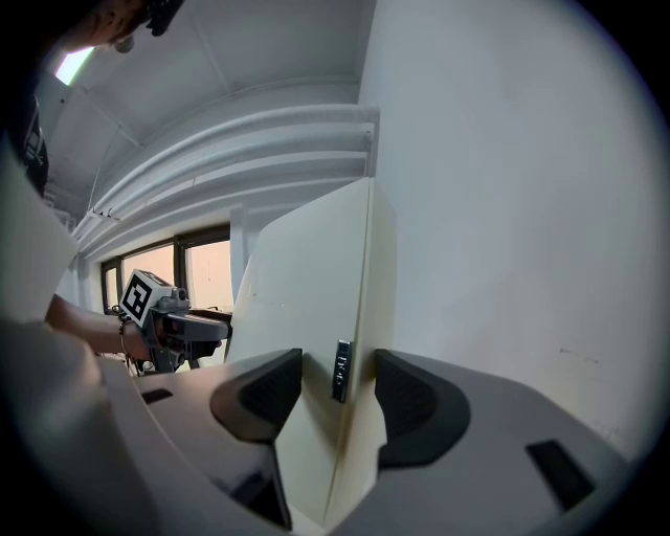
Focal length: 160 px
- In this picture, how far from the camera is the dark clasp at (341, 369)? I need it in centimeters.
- I'd say 9.4 cm.
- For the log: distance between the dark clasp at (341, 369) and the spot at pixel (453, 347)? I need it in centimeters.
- approx 34.2 cm
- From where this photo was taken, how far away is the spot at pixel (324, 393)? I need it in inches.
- I'd say 3.7 in.
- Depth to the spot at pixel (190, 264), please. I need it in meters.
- Roughly 1.290 m.
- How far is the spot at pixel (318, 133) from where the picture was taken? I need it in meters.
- About 0.838 m.
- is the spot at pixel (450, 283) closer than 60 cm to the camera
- yep
